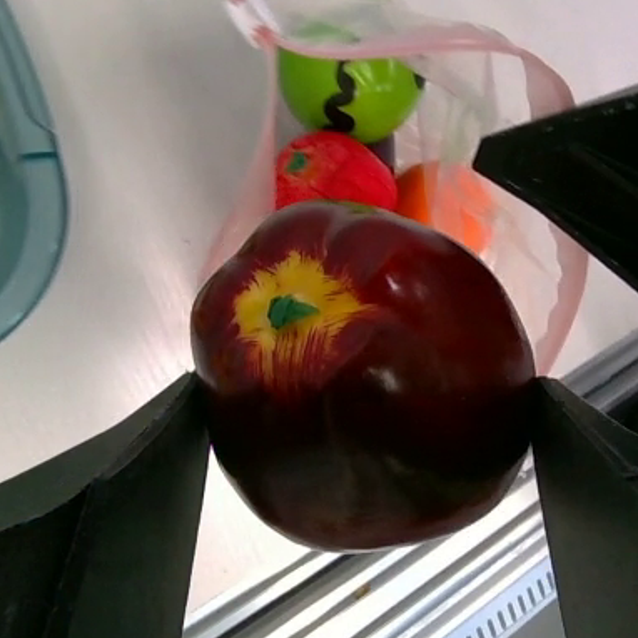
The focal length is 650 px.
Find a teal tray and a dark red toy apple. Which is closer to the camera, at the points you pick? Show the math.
Teal tray: pixel (34, 182), depth ≈ 28.4 cm
Dark red toy apple: pixel (359, 374), depth ≈ 11.3 cm
Depths: 11.3 < 28.4
Closer: dark red toy apple
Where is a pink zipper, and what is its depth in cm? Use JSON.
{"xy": [493, 45], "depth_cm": 19.7}
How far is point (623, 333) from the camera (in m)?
0.581
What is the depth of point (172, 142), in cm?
38.9
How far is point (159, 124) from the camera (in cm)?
38.5
